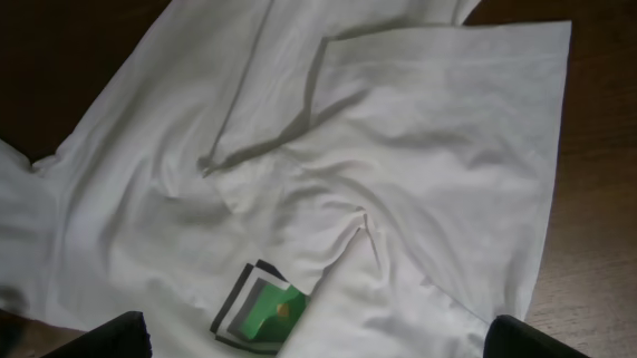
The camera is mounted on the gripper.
Along where the gripper points, the separation between its tips and the white cloth @ column 391, row 207 is 16 cm.
The lateral shift required before the jaws line up with the white cloth @ column 391, row 207 is 5 cm right.
